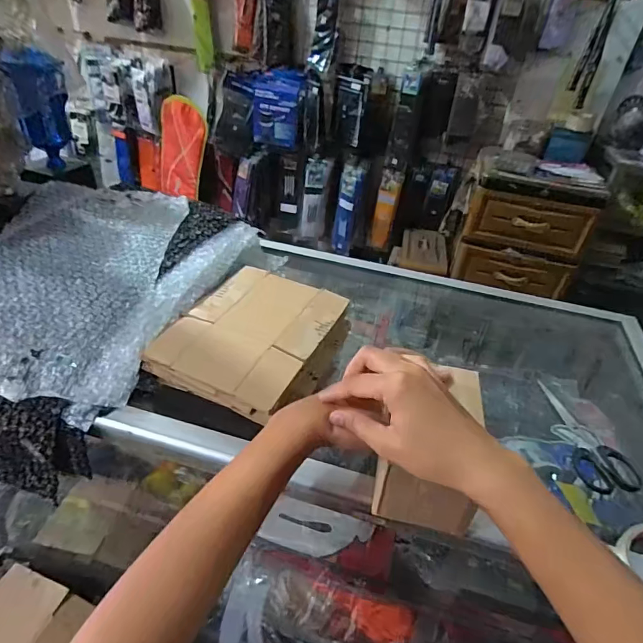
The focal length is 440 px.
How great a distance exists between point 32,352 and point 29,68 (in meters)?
0.40

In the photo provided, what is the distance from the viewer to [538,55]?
1.59 m

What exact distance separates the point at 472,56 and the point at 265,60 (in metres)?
0.82

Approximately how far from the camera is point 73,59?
6.666ft

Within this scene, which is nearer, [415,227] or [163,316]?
[163,316]

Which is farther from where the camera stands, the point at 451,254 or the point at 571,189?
the point at 451,254

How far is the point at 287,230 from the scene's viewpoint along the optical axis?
219.7cm

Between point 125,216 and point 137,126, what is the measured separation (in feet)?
5.39

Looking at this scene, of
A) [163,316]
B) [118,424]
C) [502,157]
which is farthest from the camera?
[502,157]

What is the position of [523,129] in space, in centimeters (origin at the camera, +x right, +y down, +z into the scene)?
(77.3, -73.2, 166.8)

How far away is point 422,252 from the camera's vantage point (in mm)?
1829

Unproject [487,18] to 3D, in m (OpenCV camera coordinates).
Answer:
(0.579, -1.057, 1.527)

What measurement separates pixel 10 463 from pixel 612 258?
6.585 feet

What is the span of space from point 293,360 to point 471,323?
2.00m

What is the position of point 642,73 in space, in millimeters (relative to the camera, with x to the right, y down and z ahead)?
(1168, -901, 1590)

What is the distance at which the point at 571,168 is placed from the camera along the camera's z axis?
1579 millimetres

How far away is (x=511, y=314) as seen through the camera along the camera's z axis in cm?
218.1

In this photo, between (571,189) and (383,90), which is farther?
(383,90)

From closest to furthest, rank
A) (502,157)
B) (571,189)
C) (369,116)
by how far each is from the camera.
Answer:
(571,189) < (502,157) < (369,116)

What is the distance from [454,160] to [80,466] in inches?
71.37

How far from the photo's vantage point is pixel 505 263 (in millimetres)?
1639

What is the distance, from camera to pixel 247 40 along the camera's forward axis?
1850 millimetres

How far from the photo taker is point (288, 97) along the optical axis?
1.73m
